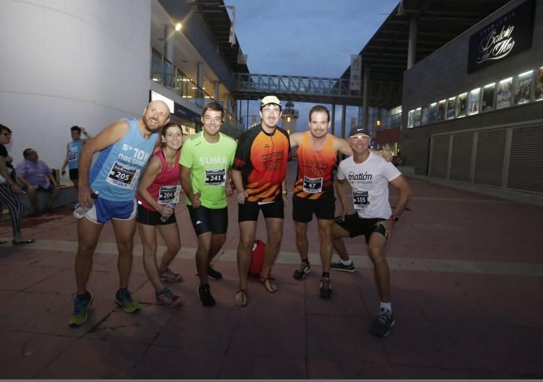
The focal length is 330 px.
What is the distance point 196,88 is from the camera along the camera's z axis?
22.2 m

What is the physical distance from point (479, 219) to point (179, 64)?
23266 millimetres

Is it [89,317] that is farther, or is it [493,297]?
[493,297]

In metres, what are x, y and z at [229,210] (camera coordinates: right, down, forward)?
(-1.19, 0.56, 9.39)

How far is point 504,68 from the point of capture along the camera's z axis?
14.6 metres

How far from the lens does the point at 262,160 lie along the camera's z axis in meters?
3.55

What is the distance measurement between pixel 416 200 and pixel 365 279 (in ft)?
28.7

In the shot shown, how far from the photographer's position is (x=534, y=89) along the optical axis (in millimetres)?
12621

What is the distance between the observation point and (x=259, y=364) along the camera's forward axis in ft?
7.96

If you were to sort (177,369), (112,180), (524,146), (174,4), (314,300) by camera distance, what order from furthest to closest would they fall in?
(174,4), (524,146), (314,300), (112,180), (177,369)

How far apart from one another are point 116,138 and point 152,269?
54.1 inches

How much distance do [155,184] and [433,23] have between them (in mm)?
28327

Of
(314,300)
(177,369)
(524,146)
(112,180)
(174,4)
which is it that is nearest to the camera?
(177,369)

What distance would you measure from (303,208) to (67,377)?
266 centimetres

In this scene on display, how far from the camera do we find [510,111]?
551 inches

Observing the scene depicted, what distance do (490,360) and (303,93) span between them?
3868 cm

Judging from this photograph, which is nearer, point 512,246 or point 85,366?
point 85,366

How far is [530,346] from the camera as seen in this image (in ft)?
8.89

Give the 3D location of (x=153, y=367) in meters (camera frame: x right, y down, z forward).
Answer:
(-0.85, 1.27, 2.38)

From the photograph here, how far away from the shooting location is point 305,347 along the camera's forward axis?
2.66 m

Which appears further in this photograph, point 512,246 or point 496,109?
point 496,109

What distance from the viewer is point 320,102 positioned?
142ft

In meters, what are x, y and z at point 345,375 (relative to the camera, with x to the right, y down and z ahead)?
(0.52, 1.31, 2.34)
